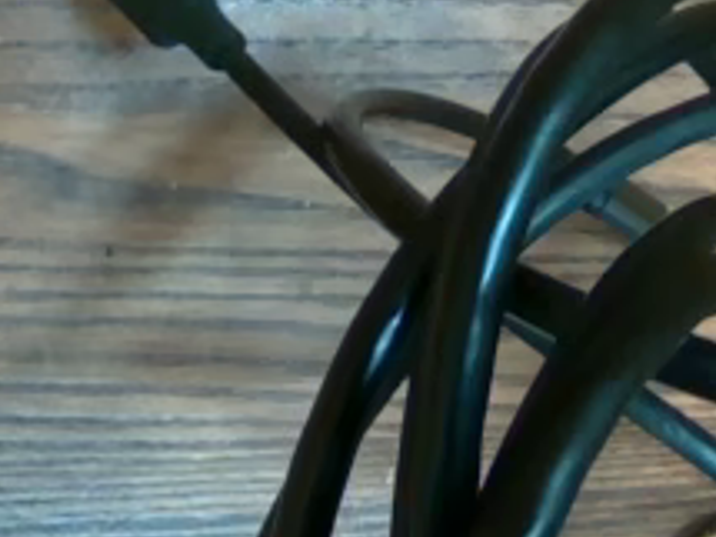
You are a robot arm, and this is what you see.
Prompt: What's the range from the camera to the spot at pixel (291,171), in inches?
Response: 7.7 inches

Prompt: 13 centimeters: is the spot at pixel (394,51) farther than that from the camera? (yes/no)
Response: yes

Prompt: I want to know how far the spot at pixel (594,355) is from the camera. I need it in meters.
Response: 0.080 meters

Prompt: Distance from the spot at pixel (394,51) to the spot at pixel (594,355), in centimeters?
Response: 12.6 centimeters

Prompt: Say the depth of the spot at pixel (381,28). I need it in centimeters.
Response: 19.6 centimeters

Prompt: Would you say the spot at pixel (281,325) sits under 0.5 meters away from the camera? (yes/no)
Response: yes

